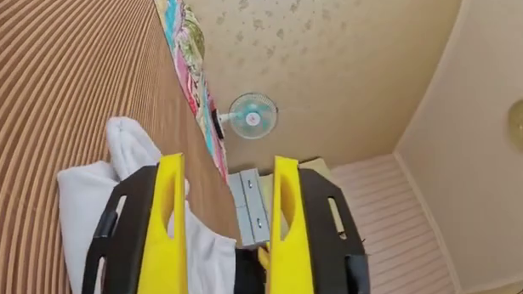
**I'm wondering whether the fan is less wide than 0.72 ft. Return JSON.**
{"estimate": false}

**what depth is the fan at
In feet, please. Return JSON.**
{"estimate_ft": 6.3}

